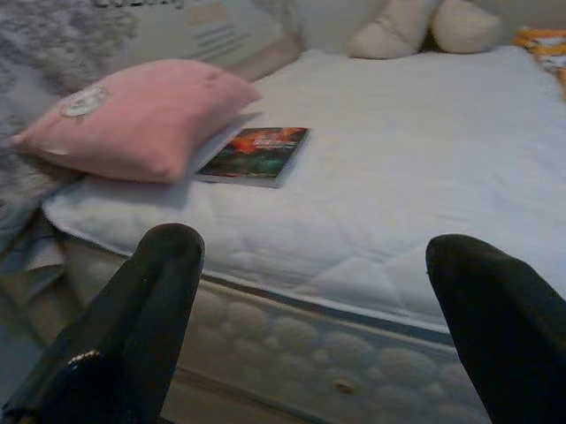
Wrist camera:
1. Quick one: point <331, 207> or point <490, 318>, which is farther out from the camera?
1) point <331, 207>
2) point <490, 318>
1)
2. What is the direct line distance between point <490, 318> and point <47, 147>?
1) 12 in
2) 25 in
2)
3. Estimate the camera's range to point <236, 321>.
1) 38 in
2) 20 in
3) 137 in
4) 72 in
2)
